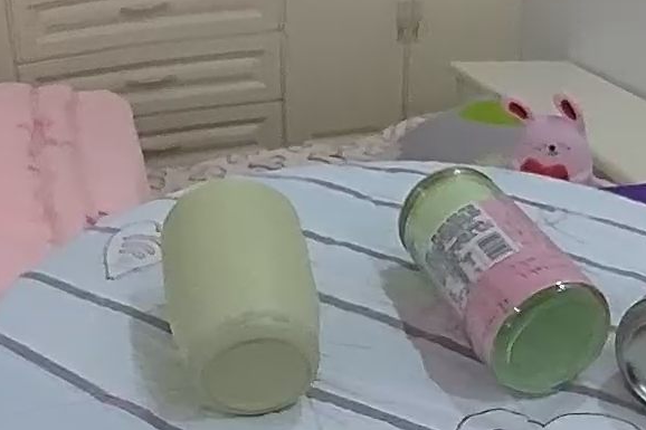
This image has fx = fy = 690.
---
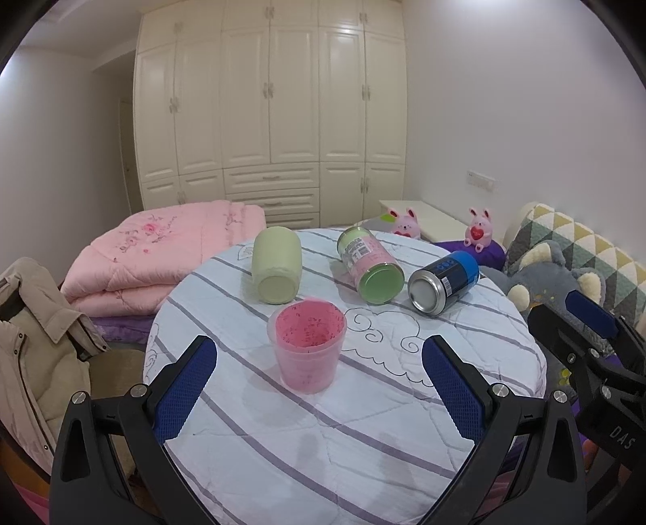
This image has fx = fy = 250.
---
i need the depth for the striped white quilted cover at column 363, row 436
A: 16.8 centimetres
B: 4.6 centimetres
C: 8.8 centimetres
A
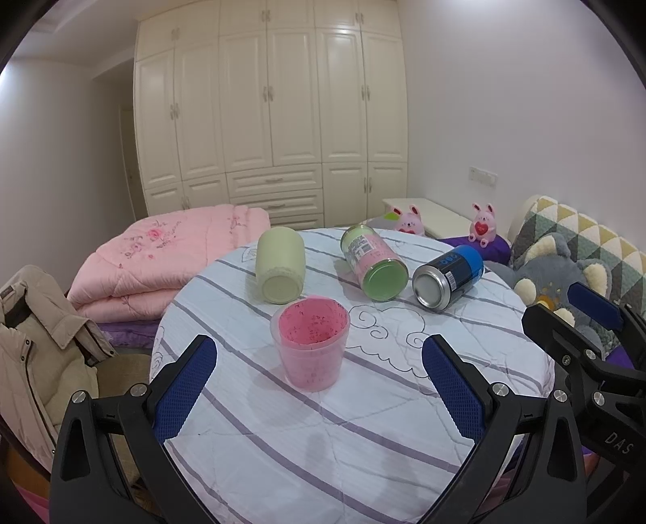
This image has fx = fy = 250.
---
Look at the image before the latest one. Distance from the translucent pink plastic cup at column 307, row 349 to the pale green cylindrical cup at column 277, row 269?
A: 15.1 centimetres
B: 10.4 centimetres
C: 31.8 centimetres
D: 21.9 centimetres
A
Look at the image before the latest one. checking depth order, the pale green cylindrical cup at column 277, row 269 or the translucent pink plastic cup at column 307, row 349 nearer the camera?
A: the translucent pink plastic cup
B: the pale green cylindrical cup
A
